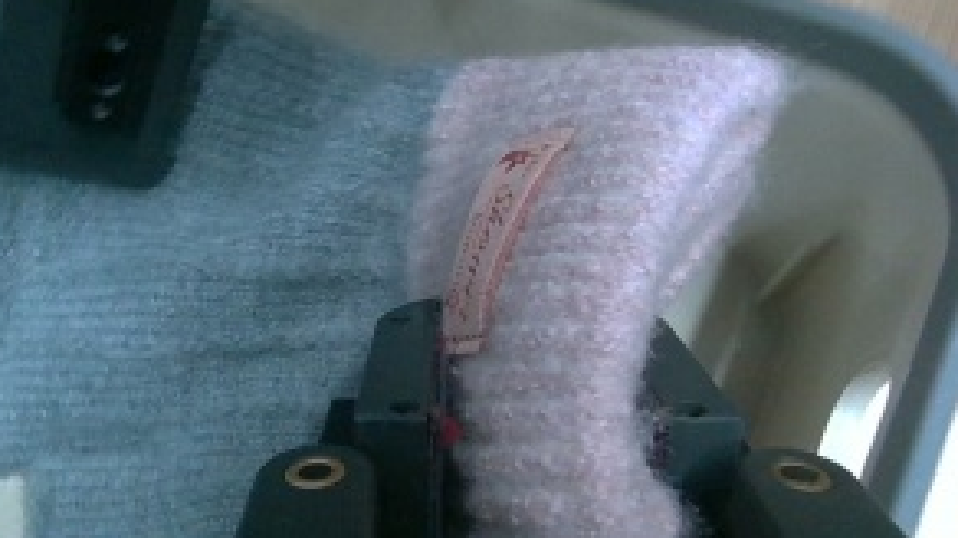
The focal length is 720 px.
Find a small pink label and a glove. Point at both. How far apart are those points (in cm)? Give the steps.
Small pink label: at (506, 231), depth ≈ 9.3 cm
Glove: at (132, 303), depth ≈ 10.8 cm
Difference in the image plane ≈ 5.6 cm
Depth difference = 10.8 - 9.3 = 1.5 cm
Straight-line distance = sqrt(difference in the image plane^2 + depth difference^2) = sqrt(5.6^2 + 1.5^2) = 5.8 cm
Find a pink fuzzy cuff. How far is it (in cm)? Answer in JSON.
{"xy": [608, 205], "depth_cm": 8.7}
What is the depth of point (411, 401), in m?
0.077
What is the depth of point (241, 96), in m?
0.126
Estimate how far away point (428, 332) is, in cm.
9.3
